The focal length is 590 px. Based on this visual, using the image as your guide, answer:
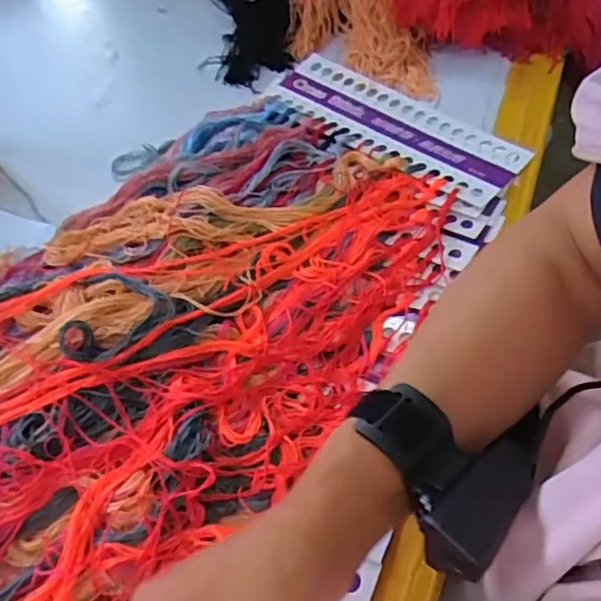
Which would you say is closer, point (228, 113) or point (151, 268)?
point (151, 268)

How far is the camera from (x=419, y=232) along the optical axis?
467mm

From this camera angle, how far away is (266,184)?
1.648 ft

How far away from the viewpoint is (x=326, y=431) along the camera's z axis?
1.208 ft

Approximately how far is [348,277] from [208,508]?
0.193 m

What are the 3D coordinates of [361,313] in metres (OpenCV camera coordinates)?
(0.044, 0.012, 0.421)

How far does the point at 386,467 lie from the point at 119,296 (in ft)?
0.811

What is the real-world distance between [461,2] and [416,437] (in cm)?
46.2

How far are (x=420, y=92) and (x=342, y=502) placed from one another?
433mm

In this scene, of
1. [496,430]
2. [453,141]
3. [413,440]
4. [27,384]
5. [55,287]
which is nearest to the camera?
[413,440]

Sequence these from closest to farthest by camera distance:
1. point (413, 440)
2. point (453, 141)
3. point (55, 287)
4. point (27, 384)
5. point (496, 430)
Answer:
point (413, 440), point (496, 430), point (27, 384), point (55, 287), point (453, 141)

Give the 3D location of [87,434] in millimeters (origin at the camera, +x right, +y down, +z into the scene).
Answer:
(-137, 88, 377)

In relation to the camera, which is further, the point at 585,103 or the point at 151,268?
the point at 151,268

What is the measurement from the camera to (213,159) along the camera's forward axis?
0.522 metres

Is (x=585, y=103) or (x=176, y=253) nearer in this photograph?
(x=585, y=103)

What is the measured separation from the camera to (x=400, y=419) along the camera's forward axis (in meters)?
0.272

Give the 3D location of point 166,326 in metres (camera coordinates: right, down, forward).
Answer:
(-0.090, 0.020, 0.405)

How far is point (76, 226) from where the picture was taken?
1.703 ft

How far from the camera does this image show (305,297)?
0.436 m

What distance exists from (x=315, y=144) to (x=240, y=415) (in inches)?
10.61

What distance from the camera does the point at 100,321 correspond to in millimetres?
415

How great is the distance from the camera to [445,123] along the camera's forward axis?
0.540 metres

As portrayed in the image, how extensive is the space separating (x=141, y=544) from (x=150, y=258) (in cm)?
22.0
